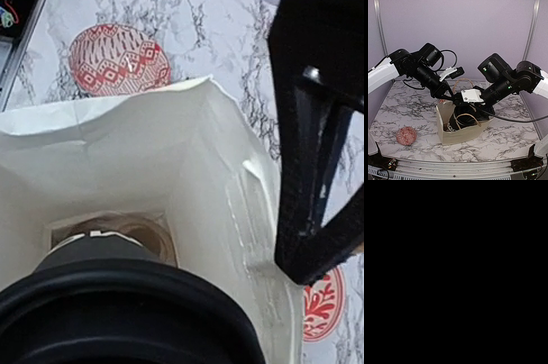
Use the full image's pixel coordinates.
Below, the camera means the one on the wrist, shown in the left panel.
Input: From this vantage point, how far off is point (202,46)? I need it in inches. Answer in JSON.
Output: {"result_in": 22.0}
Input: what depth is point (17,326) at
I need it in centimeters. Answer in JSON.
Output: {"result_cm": 7.8}
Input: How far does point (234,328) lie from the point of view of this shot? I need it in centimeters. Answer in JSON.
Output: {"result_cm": 8.8}
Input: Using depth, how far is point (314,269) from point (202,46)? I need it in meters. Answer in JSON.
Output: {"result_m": 0.496}
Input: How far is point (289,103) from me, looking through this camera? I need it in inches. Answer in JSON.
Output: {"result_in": 4.5}
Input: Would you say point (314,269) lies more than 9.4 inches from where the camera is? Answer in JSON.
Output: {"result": false}
